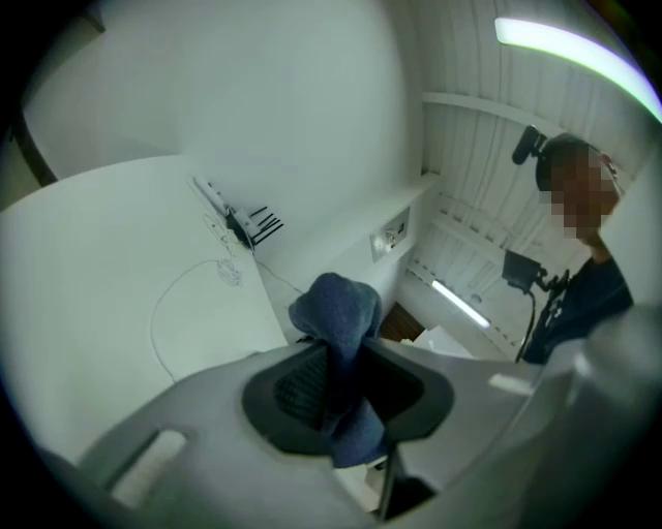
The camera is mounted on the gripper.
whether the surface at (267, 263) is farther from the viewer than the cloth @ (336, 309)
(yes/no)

Yes

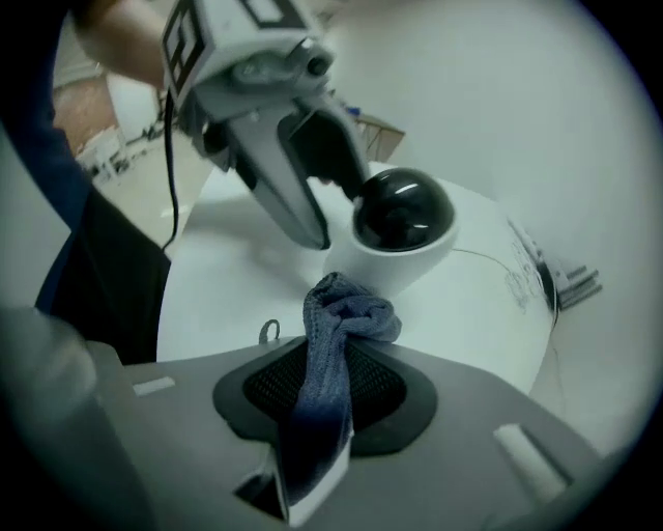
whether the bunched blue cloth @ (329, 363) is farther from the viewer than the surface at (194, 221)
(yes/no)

No

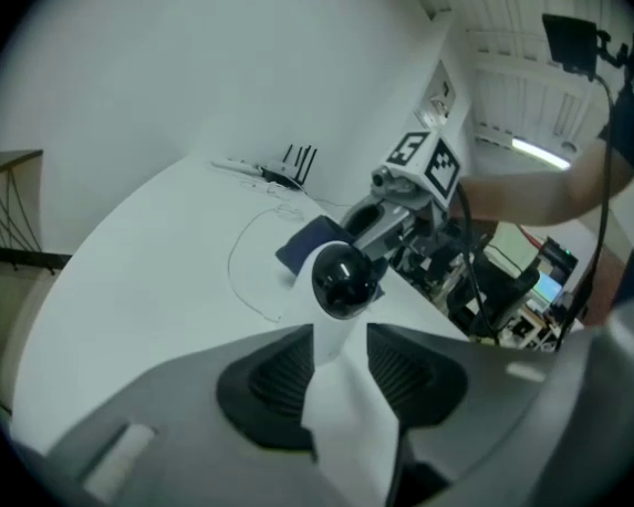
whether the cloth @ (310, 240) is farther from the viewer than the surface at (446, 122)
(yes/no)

No

